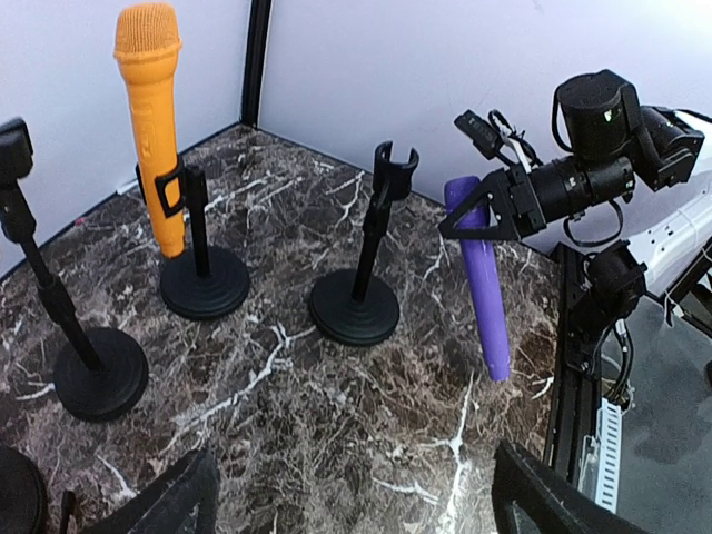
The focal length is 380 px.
Question: If a robot misplaced the purple microphone seen at (478, 253) onto the orange mic seen at (149, 43)'s location, which direction in the image fixes it, right or left? Answer in JSON.
Answer: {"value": "right"}

Question: Switching this landscape shot to portrait by rotating it 90 degrees to the right, is the purple microphone seen at (478, 253) below or above the orange mic seen at (149, 43)? Answer in JSON.
Answer: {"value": "below"}

Question: Which has less clearance from the photo's bottom edge, the orange mic seen at (149, 43) or the purple microphone seen at (478, 253)? Answer in JSON.
Answer: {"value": "the purple microphone"}

Question: A rangefinder aimed at the purple microphone seen at (478, 253) accidentally measured the orange mic seen at (149, 43) instead. Is the resulting reading for the purple microphone seen at (478, 253) too high or too low? Answer in JSON.
Answer: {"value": "too low"}

Question: Assuming they are the same real size, which would fill more of this camera's frame, the purple microphone seen at (478, 253) or the orange mic seen at (149, 43)? Answer in JSON.
Answer: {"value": "the orange mic"}

